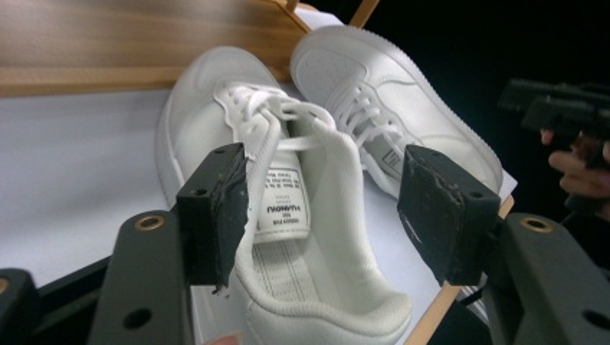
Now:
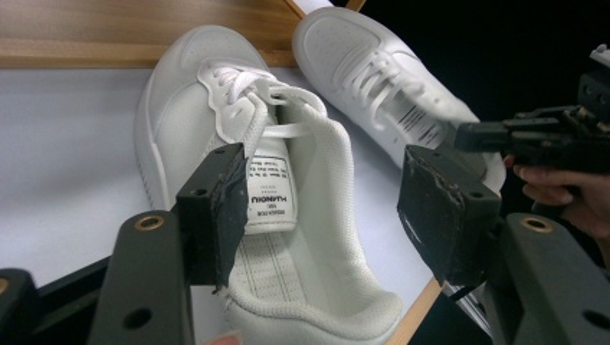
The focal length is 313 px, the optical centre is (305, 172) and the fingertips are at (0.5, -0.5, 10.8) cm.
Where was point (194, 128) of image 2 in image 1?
[212, 144]
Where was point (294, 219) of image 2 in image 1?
[307, 227]
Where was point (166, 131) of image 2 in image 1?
[186, 147]
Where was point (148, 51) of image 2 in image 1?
[166, 72]
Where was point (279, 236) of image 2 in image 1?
[294, 244]
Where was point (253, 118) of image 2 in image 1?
[268, 133]
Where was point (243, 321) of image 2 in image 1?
[265, 320]
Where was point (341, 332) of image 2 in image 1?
[355, 328]
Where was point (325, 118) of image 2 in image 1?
[334, 130]
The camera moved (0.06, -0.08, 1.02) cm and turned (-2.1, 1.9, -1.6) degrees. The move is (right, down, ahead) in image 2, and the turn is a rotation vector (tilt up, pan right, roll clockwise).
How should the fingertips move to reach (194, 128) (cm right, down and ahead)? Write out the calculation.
In image 1: (212, 144)
Lens distortion: small
With the camera's turn undone = (212, 144) rotated by (2.1, -1.9, 1.6) degrees = (201, 129)
Disparity in x = 201 - 194 = 7 px, too small to triangulate
Depth ≈ 17.8 cm
Right of the camera = (x - centre x) * depth / focal length = (194 - 305) * 17.8 / 313 = -6.3 cm
Down from the camera = (y - centre y) * depth / focal length = (128 - 172) * 17.8 / 313 = -2.5 cm
Offset = (right, down, depth) - fingertips = (-6.3, -2.5, 17.8) - (0.5, -0.5, 10.8) = (-6.8, -2.0, 7.0) cm
Between the fingers? no
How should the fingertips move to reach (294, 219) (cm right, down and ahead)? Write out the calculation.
In image 1: (307, 227)
Lens distortion: small
With the camera's turn undone = (307, 227) rotated by (2.1, -1.9, 1.6) degrees = (295, 215)
Disparity in y = 215 - 219 = -4 px, too small to triangulate
Depth ≈ 18.2 cm
Right of the camera = (x - centre x) * depth / focal length = (294 - 305) * 18.2 / 313 = -0.6 cm
Down from the camera = (y - centre y) * depth / focal length = (219 - 172) * 18.2 / 313 = 2.7 cm
Offset = (right, down, depth) - fingertips = (-0.6, 2.7, 18.2) - (0.5, -0.5, 10.8) = (-1.1, 3.2, 7.4) cm
Between the fingers? no
